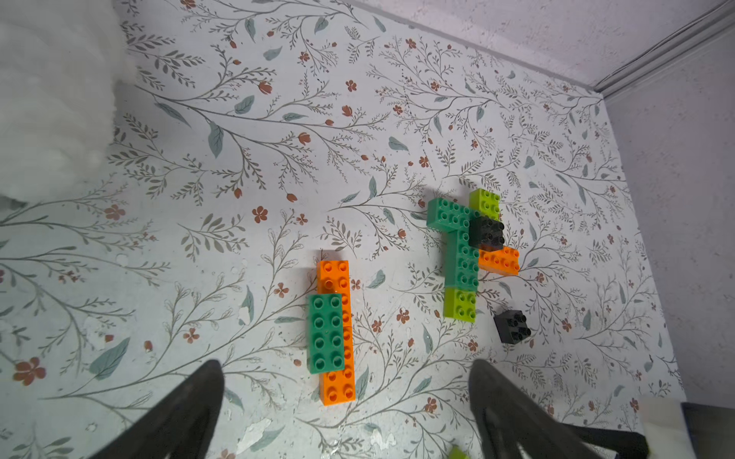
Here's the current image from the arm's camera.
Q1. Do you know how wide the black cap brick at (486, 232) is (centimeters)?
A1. roughly 3.9 centimeters

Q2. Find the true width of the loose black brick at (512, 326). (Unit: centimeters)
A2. roughly 4.1 centimeters

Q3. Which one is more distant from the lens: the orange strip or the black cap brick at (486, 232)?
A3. the black cap brick

